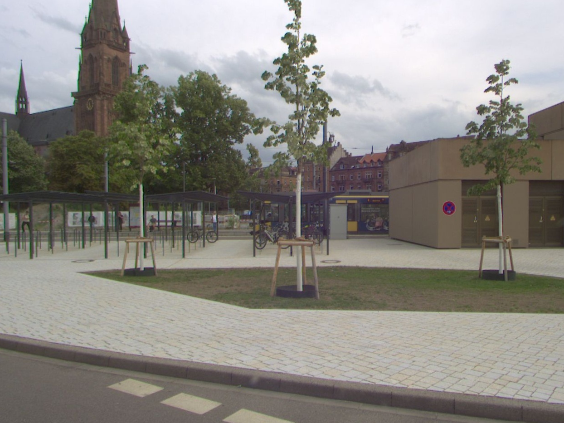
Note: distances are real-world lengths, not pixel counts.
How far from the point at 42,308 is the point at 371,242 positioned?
61.1 ft

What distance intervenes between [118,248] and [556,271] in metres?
18.5

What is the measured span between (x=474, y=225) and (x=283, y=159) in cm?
1291

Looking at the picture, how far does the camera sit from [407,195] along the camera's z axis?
913 inches

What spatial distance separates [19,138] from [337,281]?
78688 millimetres

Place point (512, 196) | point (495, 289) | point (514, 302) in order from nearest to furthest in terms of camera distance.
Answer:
point (514, 302) → point (495, 289) → point (512, 196)

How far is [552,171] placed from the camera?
18.3 metres

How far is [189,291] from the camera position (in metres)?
9.79

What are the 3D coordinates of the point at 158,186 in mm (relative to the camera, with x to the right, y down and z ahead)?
(-17126, -3304, 63854)

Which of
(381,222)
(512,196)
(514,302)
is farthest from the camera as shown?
(381,222)

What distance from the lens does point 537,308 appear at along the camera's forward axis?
751 cm

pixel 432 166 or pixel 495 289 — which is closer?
pixel 495 289

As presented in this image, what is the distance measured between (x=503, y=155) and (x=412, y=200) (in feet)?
35.6

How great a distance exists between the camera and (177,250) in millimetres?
21099

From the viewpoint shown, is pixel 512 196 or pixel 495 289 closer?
pixel 495 289

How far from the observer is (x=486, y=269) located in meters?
13.6

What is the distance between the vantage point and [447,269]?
13872 mm

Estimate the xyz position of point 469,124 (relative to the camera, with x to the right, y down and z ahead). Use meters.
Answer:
(5.20, -2.33, 11.99)

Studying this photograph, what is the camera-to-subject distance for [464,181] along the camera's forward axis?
61.3 feet

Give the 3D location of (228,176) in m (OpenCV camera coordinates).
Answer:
(-7.07, -4.53, 60.94)

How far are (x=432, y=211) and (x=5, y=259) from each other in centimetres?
1701

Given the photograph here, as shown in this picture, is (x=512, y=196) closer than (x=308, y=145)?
No

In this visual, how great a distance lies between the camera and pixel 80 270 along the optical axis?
47.2ft
